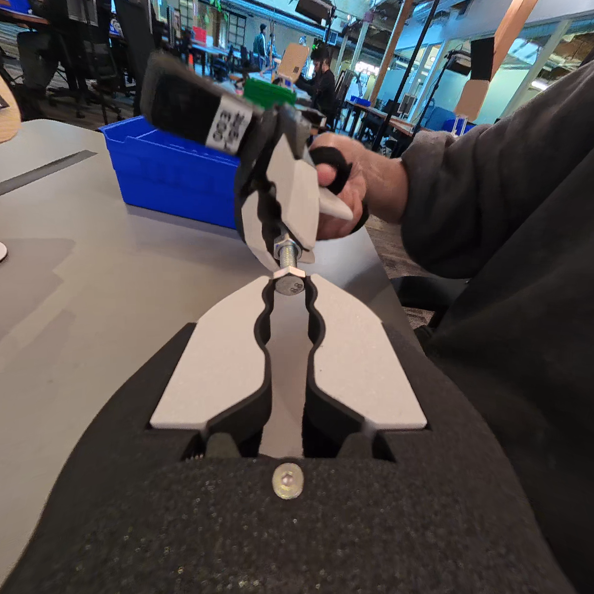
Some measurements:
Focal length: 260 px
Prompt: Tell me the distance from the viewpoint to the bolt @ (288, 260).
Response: 14.5 cm

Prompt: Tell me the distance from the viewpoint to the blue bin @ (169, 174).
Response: 37.6 cm

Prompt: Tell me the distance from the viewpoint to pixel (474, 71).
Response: 195.6 cm

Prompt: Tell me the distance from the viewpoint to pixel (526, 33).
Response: 400.1 cm

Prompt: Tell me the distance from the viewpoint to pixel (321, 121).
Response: 152.4 cm

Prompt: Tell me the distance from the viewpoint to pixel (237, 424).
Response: 6.7 cm

